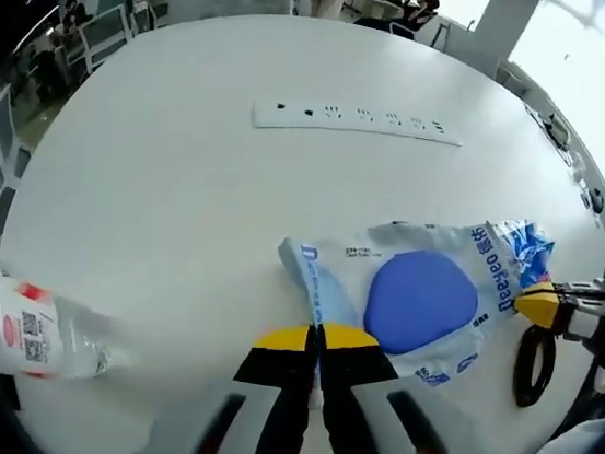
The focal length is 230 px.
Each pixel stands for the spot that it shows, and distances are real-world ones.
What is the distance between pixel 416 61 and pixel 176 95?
551 mm

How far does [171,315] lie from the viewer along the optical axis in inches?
5.30

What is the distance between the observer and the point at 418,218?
197 mm

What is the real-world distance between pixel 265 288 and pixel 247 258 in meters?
0.025

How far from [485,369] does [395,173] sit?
8.57 inches

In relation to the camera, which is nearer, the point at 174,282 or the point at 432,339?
the point at 432,339

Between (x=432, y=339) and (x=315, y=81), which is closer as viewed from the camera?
(x=432, y=339)

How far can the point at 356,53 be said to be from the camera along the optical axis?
36.9 centimetres

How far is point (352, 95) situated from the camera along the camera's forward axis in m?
0.276

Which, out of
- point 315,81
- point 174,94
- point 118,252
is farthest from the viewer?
point 315,81

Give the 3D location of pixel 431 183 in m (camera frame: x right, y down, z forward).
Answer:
(0.141, -0.048, 0.221)

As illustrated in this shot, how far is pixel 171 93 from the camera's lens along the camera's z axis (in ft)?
0.793

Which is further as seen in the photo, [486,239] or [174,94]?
[174,94]

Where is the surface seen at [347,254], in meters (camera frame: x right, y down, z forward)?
(0.030, 0.018, 0.152)

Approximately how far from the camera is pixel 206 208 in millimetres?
175

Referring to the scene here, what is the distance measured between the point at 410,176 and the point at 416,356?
0.175m

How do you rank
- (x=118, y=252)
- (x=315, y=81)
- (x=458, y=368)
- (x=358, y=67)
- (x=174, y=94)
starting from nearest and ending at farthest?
(x=458, y=368) → (x=118, y=252) → (x=174, y=94) → (x=315, y=81) → (x=358, y=67)

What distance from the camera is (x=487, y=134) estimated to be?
316 mm

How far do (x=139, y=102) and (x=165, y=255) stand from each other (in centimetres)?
24.8

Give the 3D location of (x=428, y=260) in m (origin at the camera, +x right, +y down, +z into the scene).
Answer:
(0.092, 0.025, 0.150)

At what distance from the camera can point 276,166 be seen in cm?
20.1

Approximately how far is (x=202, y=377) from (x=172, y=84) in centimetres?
35.8

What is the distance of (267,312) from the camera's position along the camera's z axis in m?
0.146
